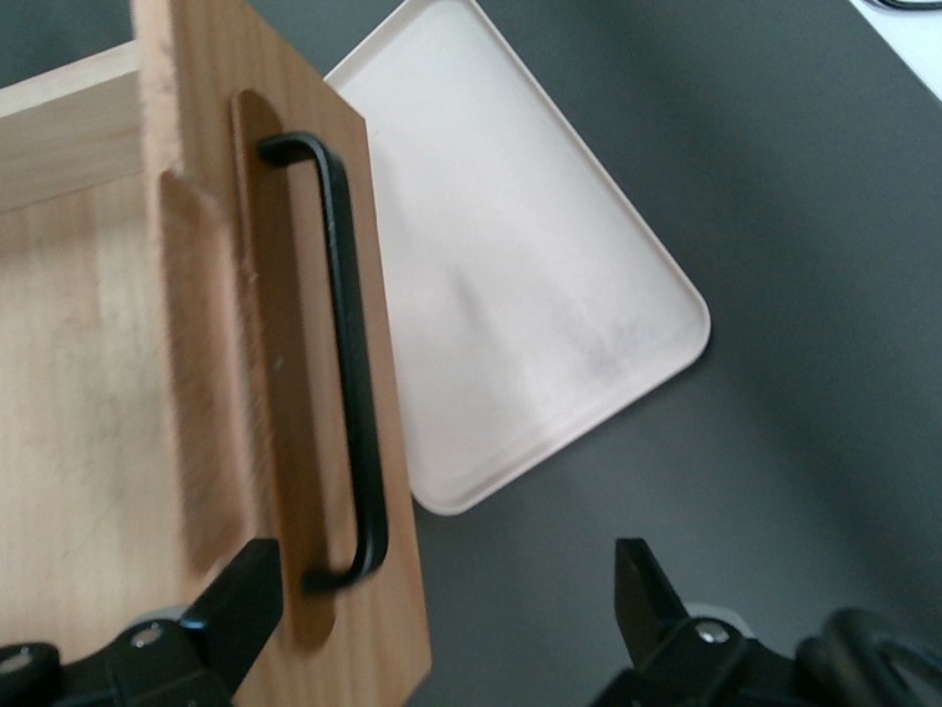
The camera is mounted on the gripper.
Lining my fingers up with the white tray located at (540,308) takes a sideways move of 0.057 metres to the right.
With the gripper as reference, the handle located at (289,148) sits to the left.
The white tray located at (540,308) lies ahead of the gripper tips, along the gripper axis, by 0.301 metres.
Relative to the camera, the handle located at (289,148) sits at a depth of 0.199 metres.
